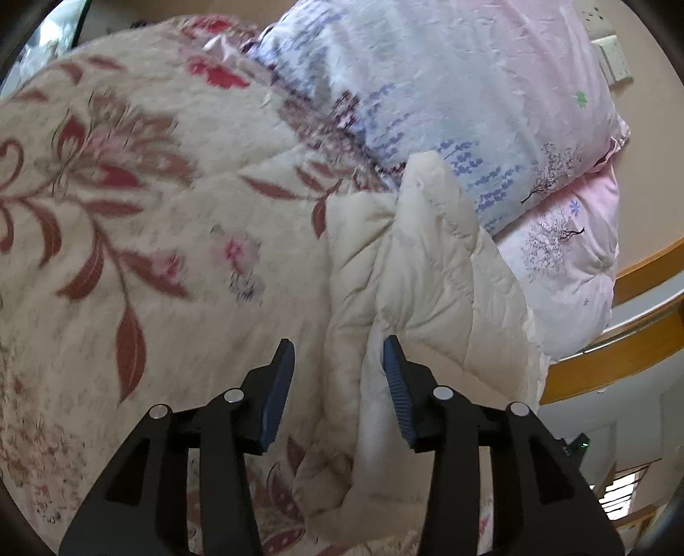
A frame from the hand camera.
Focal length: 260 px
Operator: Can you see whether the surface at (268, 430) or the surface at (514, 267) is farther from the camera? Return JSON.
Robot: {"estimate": "surface at (514, 267)"}
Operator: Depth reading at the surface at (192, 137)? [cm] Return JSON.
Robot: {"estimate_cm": 12.9}
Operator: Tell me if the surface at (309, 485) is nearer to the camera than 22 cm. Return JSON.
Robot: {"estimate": true}
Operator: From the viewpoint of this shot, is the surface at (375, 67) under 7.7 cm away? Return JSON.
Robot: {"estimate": false}
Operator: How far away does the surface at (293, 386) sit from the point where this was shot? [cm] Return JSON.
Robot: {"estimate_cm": 12.8}
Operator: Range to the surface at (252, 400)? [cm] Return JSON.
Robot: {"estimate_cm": 7.4}
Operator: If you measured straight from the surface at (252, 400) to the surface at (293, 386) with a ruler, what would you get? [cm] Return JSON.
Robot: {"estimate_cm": 5.7}
